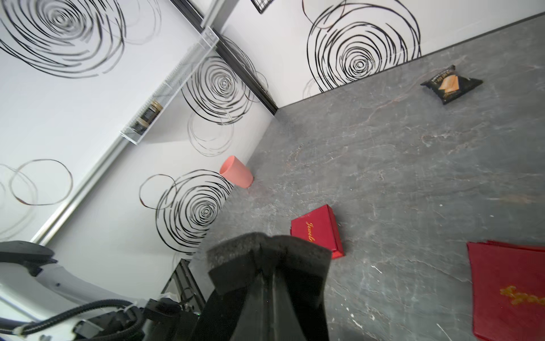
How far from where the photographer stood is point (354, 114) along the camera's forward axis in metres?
0.50

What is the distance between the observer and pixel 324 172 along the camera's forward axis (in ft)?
1.51

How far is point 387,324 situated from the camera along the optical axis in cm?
24.0

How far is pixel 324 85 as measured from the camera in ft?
2.30

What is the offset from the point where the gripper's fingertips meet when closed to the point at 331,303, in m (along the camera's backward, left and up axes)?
(-0.200, -0.100, -0.143)

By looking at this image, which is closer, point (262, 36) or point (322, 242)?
point (322, 242)

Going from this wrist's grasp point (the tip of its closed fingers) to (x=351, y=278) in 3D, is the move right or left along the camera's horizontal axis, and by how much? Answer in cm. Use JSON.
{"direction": "right", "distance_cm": 13.1}

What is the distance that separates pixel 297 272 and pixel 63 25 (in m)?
0.85

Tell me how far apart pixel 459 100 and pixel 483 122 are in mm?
62

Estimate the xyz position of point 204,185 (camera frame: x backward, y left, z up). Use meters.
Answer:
(-0.775, 0.256, -0.061)

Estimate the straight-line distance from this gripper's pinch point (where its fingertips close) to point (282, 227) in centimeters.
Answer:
37.3

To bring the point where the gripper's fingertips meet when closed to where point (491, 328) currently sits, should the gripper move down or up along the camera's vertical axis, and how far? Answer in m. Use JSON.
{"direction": "down", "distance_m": 0.087}

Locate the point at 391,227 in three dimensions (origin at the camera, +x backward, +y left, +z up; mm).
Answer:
(-295, -193, -83)

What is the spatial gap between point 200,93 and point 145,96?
0.622ft

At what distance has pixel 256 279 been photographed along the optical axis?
0.08m

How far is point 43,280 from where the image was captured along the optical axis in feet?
1.03

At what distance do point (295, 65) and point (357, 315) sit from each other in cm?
70.0

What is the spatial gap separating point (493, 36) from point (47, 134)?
1.05 metres

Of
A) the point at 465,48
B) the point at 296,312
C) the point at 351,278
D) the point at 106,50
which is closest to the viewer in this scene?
the point at 296,312

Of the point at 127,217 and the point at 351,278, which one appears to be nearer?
the point at 351,278

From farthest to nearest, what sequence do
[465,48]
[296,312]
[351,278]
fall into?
[465,48], [351,278], [296,312]

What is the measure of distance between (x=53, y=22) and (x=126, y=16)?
182 mm

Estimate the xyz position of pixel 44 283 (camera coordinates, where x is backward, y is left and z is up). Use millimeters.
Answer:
(-312, 365, -174)

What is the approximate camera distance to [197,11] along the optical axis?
710 mm

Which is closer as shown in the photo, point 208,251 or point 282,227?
point 208,251

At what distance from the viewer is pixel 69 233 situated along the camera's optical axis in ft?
1.83

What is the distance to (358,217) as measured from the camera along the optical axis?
0.34 meters
